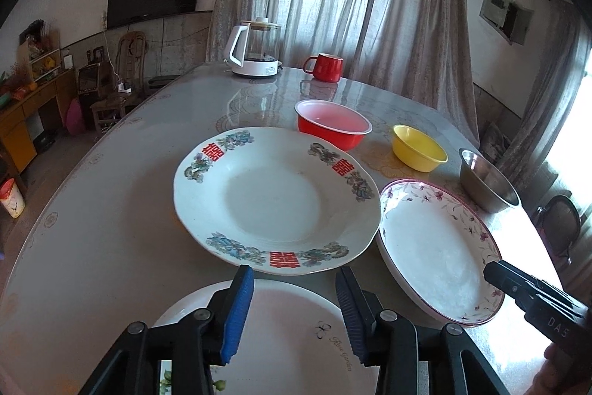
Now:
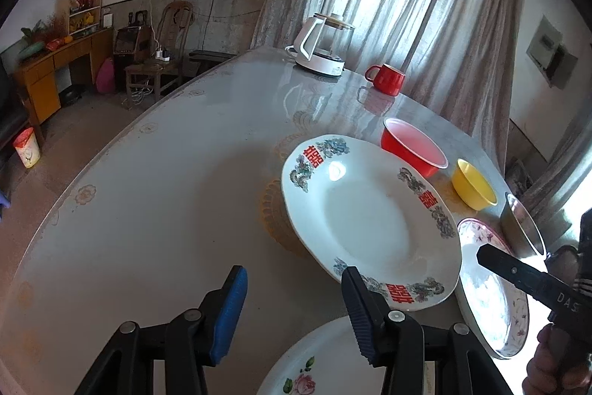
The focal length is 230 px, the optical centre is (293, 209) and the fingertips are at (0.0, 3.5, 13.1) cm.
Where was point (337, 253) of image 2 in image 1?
[219, 229]
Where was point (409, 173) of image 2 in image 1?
[320, 147]
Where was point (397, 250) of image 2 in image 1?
[307, 222]
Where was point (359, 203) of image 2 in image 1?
[263, 185]
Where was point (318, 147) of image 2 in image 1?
[218, 143]
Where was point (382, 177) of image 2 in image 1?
[291, 156]
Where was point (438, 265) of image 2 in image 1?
[349, 230]
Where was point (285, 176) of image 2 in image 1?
[179, 173]
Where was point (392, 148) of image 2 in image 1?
[307, 128]
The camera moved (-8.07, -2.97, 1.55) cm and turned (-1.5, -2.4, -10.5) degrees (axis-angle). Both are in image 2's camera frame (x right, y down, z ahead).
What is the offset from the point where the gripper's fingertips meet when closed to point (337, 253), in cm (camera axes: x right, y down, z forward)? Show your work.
Match in image 1: (219, 229)
Lens distortion: small
Corrected for the turn = (219, 229) rotated by (1.5, 2.4, 10.5) degrees = (228, 210)
Disparity in x = 228 - 337 = -109 px
Pixels from centre = 228 - 293 = -65 px
Depth = (focal length * move right - pixels from centre * move ahead) / disparity = (230 * (-8.07) - (-65) * 1.55) / (-109) = (-1856.1 - (-100.75)) / (-109) = -1755.35 / (-109) = 16.1 cm
Right of the camera = (x - centre x) * depth / focal length = (337 - 293) * 16.1 / 230 = 3.1 cm
Down from the camera = (y - centre y) * depth / focal length = (253 - 209) * 16.1 / 230 = 3.1 cm
From the fingertips = (right, down, depth) - fingertips = (3.1, 3.1, 16.1) - (0.0, 3.5, 13.1) = (3.1, -0.4, 3.0) cm
Between the fingers? no
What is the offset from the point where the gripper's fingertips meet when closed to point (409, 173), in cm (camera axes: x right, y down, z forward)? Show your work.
Match in image 1: (320, 147)
Lens distortion: too large to triangulate
Depth: about 24.8 cm
Right of the camera: about 13.9 cm
Down from the camera: about -4.3 cm
From the fingertips = (right, down, depth) - fingertips = (13.9, -4.3, 24.8) - (0.0, 3.5, 13.1) = (13.9, -7.8, 11.7) cm
Between the fingers? no
